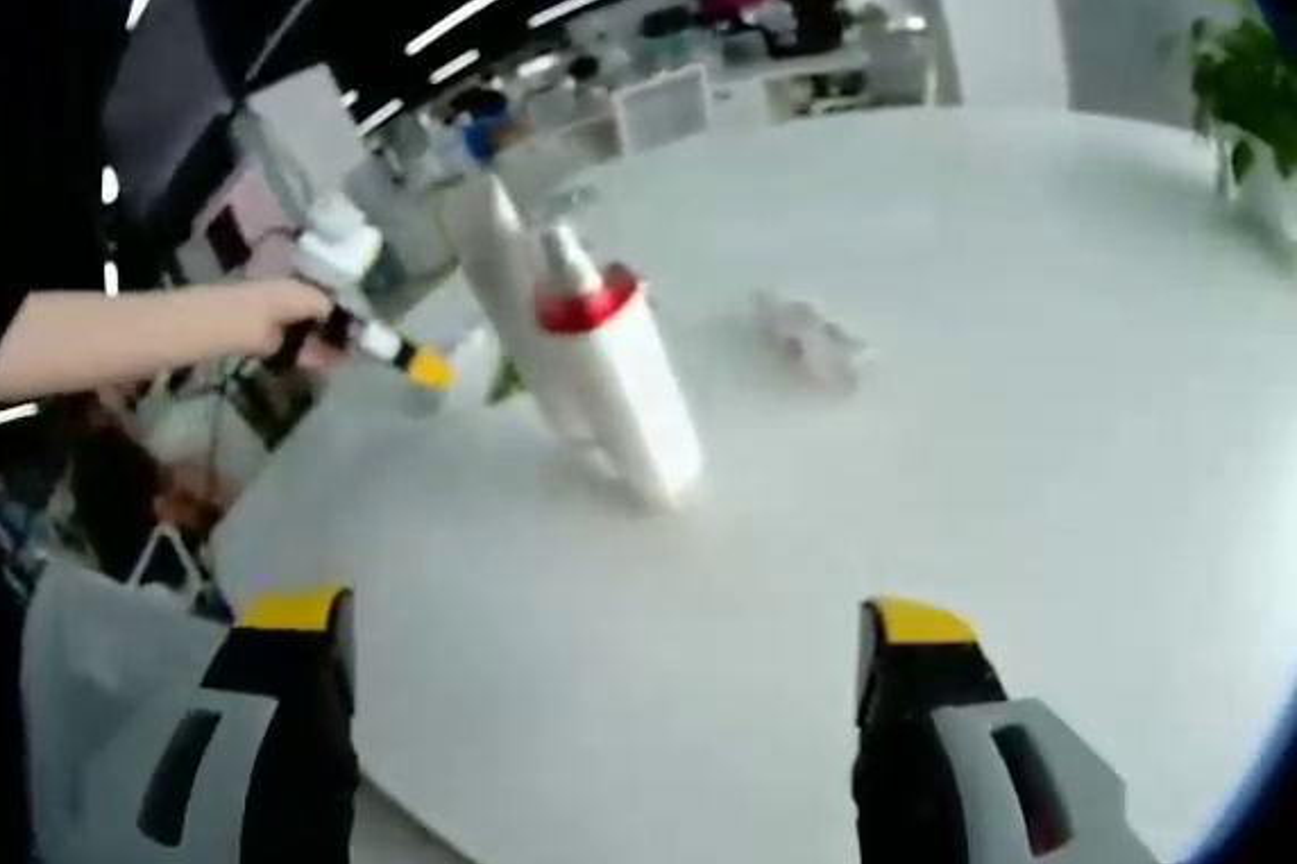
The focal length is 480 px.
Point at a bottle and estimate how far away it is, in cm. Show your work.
Pixel: (613, 366)
Endpoints: (564, 383), (663, 348)
Span in the image = sqrt((663 - 564)**2 + (383 - 348)**2) = 105 px
Actual span ~ 4.6 cm
Depth = focal length * actual span / span in the image = 480 * 4.6 / 105 = 21.0 cm
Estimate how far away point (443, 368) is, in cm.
41.8
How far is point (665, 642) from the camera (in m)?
0.193
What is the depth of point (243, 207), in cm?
63.2
